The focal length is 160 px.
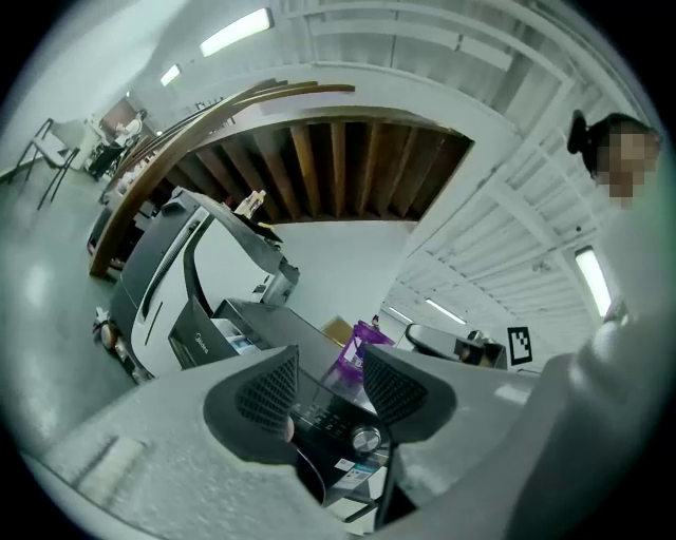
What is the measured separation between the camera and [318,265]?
75.60 inches

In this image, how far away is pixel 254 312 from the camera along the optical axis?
1.499 feet

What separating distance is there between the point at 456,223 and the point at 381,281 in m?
1.212

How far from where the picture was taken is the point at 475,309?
2884mm

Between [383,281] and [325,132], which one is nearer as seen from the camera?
[325,132]

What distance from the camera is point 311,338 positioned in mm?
613

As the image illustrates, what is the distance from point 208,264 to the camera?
549 millimetres

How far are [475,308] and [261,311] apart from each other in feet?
13.750

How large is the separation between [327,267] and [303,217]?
0.750 meters

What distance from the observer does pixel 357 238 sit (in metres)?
1.969

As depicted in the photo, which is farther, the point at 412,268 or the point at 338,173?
the point at 412,268

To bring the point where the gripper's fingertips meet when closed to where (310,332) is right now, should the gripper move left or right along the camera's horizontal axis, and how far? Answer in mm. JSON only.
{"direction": "left", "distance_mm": 126}

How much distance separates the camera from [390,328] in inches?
226.92

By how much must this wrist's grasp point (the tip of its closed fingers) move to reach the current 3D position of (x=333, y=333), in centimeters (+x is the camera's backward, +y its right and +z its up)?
(-109.9, -3.1, -47.8)

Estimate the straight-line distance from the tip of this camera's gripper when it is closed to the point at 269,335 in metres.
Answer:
0.347

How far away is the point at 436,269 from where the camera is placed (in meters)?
2.689

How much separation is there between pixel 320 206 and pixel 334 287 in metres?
1.015

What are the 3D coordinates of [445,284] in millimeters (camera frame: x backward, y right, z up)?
(-2907, 2247, -355)

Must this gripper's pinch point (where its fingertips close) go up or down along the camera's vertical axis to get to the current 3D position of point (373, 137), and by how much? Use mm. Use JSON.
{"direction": "up", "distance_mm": 997}

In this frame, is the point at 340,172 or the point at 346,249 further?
the point at 346,249

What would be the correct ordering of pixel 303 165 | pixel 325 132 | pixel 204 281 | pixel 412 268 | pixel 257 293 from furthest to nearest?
pixel 412 268
pixel 303 165
pixel 325 132
pixel 257 293
pixel 204 281

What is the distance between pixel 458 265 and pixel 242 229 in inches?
115.66

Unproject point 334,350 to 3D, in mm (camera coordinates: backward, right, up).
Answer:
(-664, -8, -375)

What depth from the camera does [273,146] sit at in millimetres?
1062

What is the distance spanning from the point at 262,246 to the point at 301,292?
4.006ft

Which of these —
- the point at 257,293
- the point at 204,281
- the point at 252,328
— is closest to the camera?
the point at 252,328

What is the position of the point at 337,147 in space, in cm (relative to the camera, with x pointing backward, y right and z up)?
(-106.4, 1.1, 93.2)
